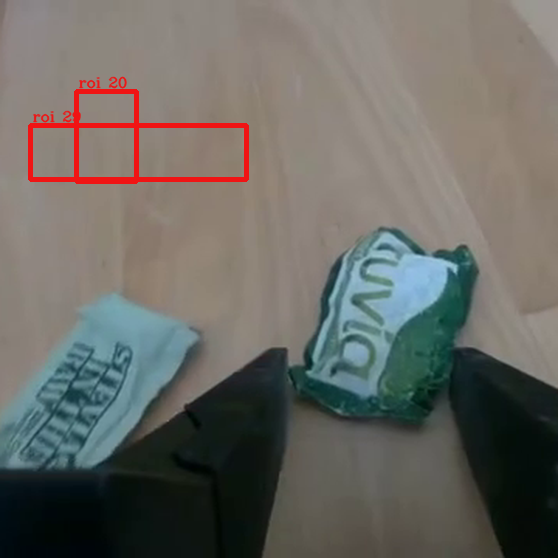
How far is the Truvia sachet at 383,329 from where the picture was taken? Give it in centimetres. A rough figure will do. Roughly 11 cm from the viewpoint.
